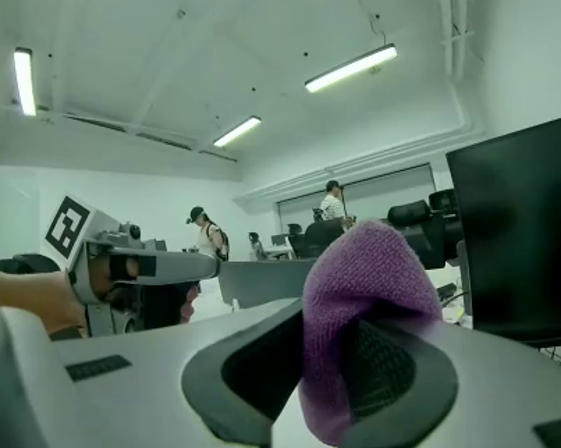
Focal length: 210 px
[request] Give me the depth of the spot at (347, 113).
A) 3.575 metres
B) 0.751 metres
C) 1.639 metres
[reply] A)
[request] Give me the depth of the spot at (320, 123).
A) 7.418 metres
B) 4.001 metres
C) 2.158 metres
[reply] B)
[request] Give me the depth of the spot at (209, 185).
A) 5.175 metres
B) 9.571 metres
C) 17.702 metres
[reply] A)
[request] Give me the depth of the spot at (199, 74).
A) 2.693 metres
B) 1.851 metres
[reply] A)
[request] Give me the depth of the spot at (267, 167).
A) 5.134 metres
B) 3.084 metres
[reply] A)
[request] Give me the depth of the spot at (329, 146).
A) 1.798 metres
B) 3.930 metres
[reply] B)
